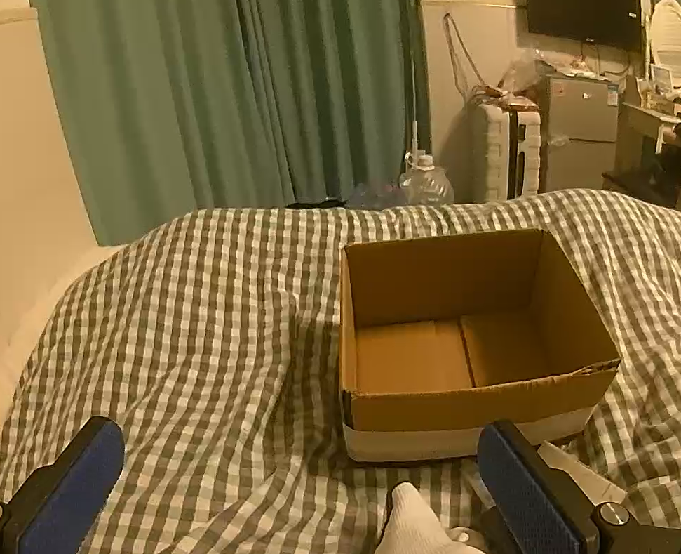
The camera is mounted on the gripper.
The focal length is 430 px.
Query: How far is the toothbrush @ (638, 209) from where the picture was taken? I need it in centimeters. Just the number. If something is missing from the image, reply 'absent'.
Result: absent
Query: What's the depth of the checked duvet @ (191, 352) in this frame? I need it in centimeters. Just the number. If something is missing from the image, reply 'absent'.
Result: 42.1
